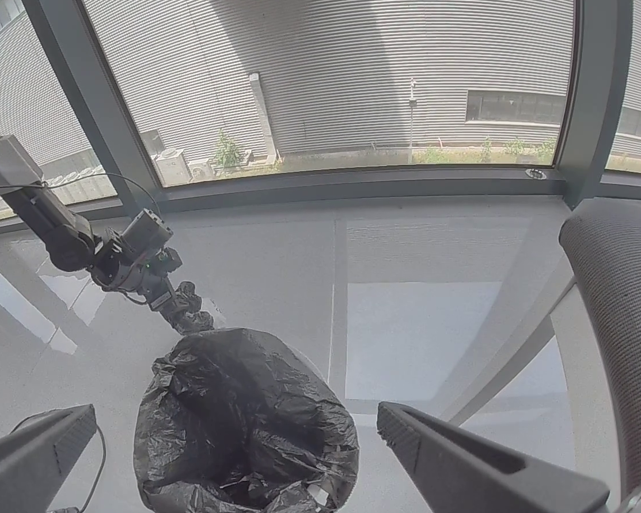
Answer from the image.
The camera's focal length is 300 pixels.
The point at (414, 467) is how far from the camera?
Around 78 millimetres.
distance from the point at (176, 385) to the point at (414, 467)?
Roughly 308 millimetres.
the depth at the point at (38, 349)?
The point at (38, 349) sits about 539 millimetres away.
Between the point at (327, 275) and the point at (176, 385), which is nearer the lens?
The point at (176, 385) is the nearer one.
